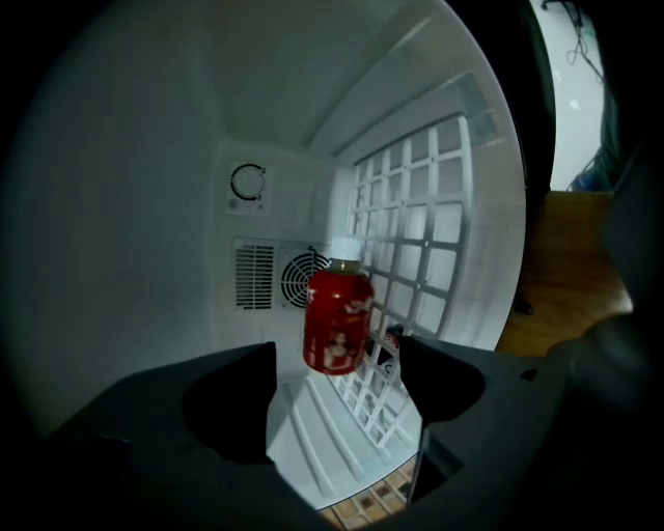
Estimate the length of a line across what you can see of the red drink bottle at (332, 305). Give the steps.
Real size ≈ 6.0 cm
Endpoints: (306, 303), (372, 309)
Apparent size = √((372 - 306)² + (309 - 303)²) = 66 px
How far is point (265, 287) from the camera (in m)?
0.199
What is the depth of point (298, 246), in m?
0.209
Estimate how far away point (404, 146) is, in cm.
12.9
